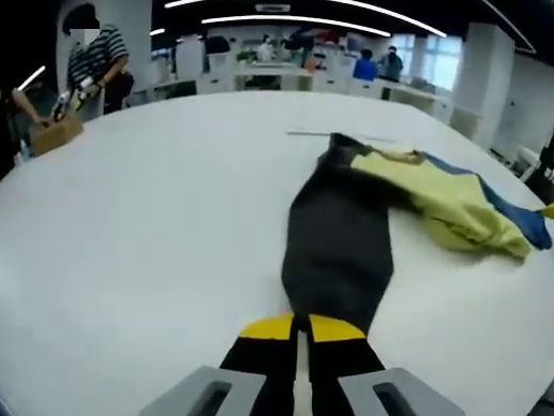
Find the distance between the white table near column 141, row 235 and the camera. The camera is 0.233 meters from the white table near column 141, row 235.
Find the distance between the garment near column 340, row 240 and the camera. The camera is 0.202 meters from the garment near column 340, row 240.
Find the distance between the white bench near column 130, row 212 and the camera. The camera is 0.268 meters from the white bench near column 130, row 212.
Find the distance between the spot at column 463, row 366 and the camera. The camera is 0.100 meters from the spot at column 463, row 366.
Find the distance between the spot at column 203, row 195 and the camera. The camera is 0.294 meters from the spot at column 203, row 195.
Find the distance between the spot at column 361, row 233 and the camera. The camera is 0.215 meters from the spot at column 361, row 233.
